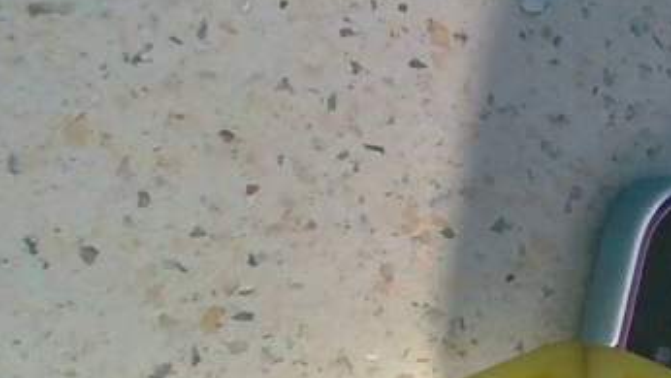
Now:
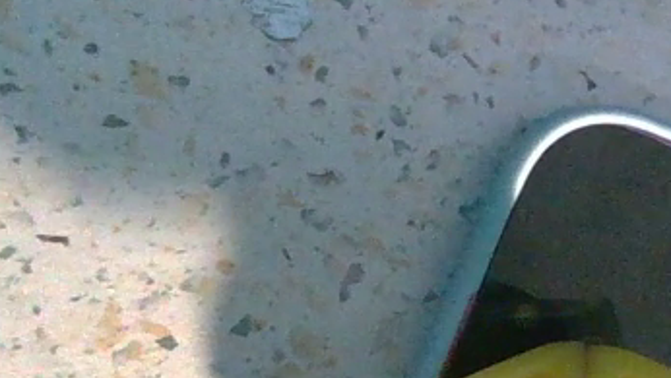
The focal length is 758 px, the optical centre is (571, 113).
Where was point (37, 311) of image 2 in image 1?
[362, 201]
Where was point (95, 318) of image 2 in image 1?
[400, 210]
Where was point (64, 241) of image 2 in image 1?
[381, 150]
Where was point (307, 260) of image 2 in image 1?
[544, 180]
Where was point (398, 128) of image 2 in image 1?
[607, 86]
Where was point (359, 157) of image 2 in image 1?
[581, 106]
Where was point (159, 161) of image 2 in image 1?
[446, 96]
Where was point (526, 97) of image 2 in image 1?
out of view
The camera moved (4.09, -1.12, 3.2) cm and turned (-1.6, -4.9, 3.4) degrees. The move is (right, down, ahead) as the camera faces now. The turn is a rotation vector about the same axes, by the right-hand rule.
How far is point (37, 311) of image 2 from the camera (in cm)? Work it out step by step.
Match in image 1: (362, 201)
Lens distortion: too large to triangulate
Estimated depth ≈ 8.7 cm
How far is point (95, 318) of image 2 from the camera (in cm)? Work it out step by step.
Match in image 1: (400, 210)
Lens distortion: small
With the camera's turn undone = (400, 210) rotated by (1.6, 4.9, -3.4) degrees = (473, 195)
Parallax in x = 473 − 95 = 378 px
Pixels from centre = 473 − 571 = -98 px
Depth = (focal length × move right − pixels from centre × move ahead) ÷ parallax = (758 × 4.09 − (-98) × 3.2) ÷ 378 = (3100.22 − (-313.6)) ÷ 378 = 3413.82 ÷ 378 = 9.0 cm
